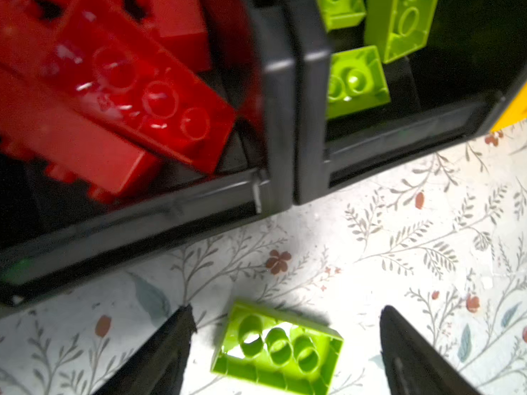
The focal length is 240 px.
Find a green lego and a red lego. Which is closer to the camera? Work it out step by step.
Green lego: pixel (278, 350), depth ~ 12.7 cm
Red lego: pixel (125, 171), depth ~ 9.1 cm
Comparison: 9.1 < 12.7
Closer: red lego
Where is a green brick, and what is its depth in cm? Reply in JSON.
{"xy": [359, 89], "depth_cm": 13.9}
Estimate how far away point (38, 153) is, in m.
0.084
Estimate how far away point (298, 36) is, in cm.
6.0
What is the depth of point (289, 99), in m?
0.067
